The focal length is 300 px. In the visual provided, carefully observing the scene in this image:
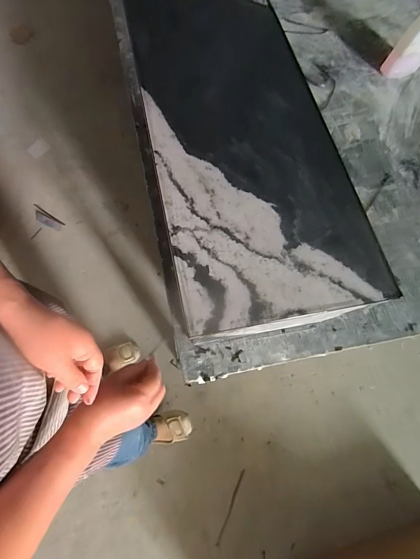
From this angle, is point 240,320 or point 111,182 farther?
point 111,182

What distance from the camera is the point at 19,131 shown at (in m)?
1.347

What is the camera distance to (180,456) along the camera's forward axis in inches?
44.34

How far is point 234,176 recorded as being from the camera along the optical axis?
1.329 ft

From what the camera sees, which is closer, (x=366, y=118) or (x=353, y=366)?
(x=366, y=118)

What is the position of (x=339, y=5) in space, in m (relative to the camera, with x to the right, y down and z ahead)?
(0.320, -0.707, 0.772)

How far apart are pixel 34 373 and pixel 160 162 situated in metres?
0.302

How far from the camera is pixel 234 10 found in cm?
48.0

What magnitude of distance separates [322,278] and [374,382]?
41.16 inches

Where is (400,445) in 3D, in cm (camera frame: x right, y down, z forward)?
(61.2, 53.8, 116.9)

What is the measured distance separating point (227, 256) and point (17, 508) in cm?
35.6

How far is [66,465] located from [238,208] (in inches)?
14.66

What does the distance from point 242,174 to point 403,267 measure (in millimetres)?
365

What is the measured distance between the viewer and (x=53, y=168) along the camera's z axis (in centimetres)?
134.0

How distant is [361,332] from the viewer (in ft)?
1.827

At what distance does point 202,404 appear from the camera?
1.163m

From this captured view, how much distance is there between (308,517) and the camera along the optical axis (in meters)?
1.108

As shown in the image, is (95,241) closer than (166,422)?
No

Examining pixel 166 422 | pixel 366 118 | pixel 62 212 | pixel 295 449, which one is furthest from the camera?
pixel 62 212

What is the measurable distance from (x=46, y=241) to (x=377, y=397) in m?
1.439

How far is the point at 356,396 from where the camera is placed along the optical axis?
1.197 metres

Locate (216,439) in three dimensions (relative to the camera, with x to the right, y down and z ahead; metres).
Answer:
(0.002, 0.553, 1.141)

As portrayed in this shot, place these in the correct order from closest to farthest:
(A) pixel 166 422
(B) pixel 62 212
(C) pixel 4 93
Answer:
(A) pixel 166 422
(B) pixel 62 212
(C) pixel 4 93
